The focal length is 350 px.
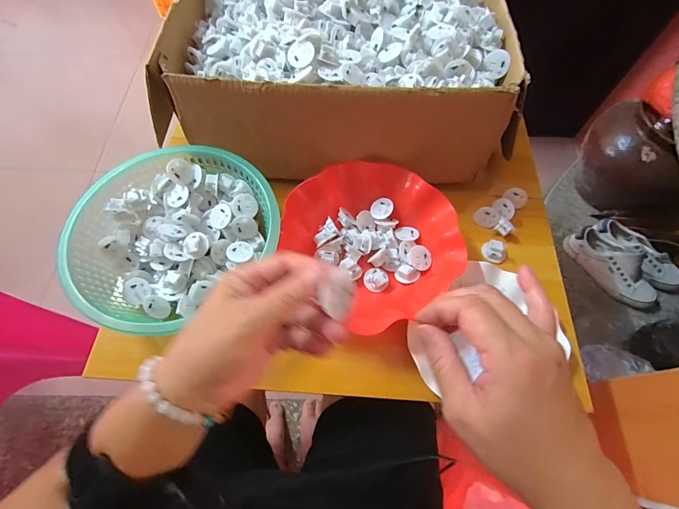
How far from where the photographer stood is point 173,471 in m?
0.232

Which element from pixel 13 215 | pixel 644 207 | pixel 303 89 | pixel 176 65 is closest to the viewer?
pixel 303 89

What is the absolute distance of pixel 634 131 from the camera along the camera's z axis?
2.835 feet

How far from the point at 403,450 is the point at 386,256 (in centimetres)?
26.2

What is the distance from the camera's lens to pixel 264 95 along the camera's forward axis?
1.309 feet

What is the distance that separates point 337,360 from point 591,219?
3.206 feet

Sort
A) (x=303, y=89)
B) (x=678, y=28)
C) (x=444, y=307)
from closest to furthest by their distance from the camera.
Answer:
(x=444, y=307) < (x=303, y=89) < (x=678, y=28)

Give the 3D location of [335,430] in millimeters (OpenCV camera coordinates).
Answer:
(-5, 245, 483)

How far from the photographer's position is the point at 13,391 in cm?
54.9

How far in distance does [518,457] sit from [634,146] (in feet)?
3.266

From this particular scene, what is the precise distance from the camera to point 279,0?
0.473m

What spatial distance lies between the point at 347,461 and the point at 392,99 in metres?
0.463

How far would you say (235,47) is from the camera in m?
0.456

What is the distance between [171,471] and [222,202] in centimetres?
30.8

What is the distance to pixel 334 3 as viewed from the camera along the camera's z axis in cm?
46.0

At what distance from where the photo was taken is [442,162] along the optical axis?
48.4 cm

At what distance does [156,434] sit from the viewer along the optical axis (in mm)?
213

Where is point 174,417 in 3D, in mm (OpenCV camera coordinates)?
(-101, 100, 212)

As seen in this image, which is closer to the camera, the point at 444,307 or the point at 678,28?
the point at 444,307

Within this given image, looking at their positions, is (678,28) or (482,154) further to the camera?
(678,28)

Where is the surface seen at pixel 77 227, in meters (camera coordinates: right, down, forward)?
(-0.304, -0.031, 0.399)

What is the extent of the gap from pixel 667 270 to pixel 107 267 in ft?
4.106

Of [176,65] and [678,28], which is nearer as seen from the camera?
[176,65]
